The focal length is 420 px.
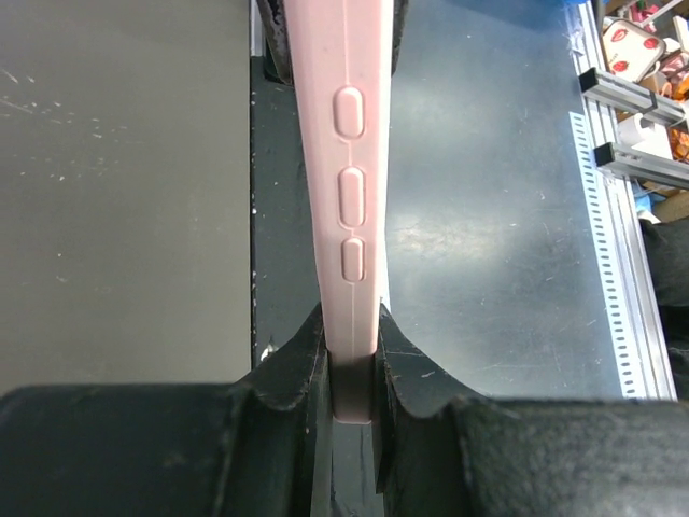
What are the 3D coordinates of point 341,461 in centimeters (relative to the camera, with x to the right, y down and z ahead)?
(-0.7, 16.2, 33.6)

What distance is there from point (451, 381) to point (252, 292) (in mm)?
276

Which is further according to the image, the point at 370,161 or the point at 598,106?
the point at 598,106

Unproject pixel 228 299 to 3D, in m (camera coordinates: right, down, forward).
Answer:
(-0.094, 0.032, 0.327)

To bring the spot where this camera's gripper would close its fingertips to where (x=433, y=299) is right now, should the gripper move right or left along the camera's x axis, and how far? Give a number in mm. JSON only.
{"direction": "right", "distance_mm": 81}

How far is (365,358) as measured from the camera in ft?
0.329

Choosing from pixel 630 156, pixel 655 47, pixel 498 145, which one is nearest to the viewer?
pixel 498 145

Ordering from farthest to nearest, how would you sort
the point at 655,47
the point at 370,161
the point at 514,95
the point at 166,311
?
the point at 655,47 > the point at 514,95 > the point at 166,311 > the point at 370,161

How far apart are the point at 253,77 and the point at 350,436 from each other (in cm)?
32.5

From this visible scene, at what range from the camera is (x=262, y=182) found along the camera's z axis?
1.185 ft

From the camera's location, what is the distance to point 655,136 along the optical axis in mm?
715

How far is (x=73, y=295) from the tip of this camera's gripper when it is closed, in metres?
0.228

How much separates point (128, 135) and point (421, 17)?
37.4 centimetres

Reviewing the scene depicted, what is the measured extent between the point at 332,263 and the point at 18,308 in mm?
282

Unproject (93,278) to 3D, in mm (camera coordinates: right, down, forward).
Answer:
(-177, 13, 287)

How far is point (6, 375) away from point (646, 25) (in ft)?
10.991

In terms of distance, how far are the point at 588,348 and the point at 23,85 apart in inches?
24.23

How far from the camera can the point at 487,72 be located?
0.542 metres

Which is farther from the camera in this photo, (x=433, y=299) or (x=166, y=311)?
(x=433, y=299)

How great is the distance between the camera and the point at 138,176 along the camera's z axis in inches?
12.45

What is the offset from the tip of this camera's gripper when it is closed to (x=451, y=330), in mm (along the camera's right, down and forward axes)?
(100, 51, 269)

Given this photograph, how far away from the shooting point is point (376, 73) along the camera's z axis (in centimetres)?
5.2

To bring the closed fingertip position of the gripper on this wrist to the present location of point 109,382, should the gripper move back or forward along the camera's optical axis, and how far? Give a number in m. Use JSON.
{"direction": "forward", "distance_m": 0.129}

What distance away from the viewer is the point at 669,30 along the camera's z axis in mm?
2554

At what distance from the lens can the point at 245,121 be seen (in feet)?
1.208

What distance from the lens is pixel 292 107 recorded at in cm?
39.1
